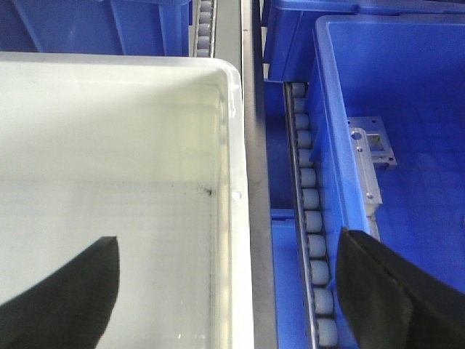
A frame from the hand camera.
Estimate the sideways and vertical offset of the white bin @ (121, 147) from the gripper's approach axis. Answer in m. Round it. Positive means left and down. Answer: (0.13, 0.07)
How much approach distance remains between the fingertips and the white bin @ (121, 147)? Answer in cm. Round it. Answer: 31
